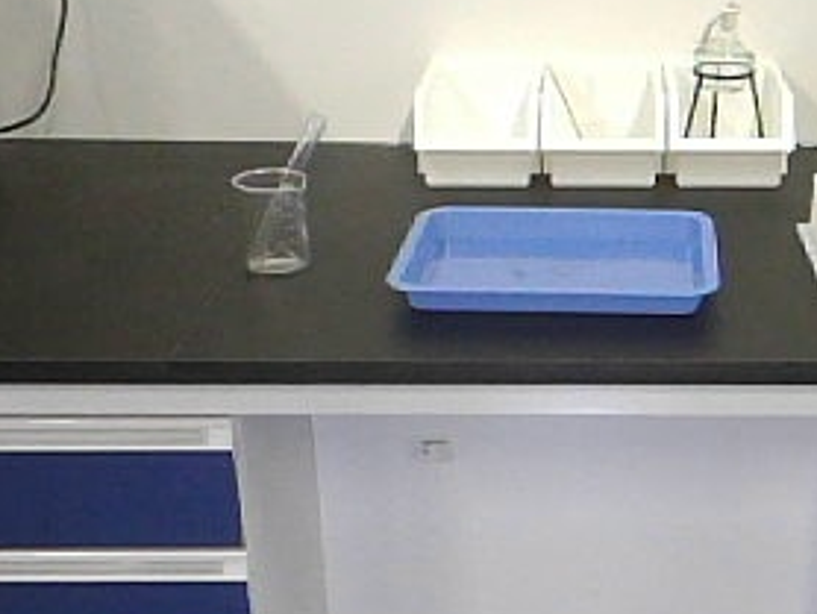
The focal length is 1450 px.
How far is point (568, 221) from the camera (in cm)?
162.3
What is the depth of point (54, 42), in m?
1.969
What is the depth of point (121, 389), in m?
1.374
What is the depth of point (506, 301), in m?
1.431
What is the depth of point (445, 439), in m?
1.765
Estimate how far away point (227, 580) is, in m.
1.451
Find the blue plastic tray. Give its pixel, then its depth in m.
(577, 251), 1.600 m
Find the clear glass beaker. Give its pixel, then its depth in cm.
(274, 195), 149.0 cm
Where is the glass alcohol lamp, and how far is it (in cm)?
(724, 63), 188.8 cm
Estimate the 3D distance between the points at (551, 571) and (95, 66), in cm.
93.5
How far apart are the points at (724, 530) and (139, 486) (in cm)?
72.8
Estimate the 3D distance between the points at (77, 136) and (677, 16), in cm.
84.1
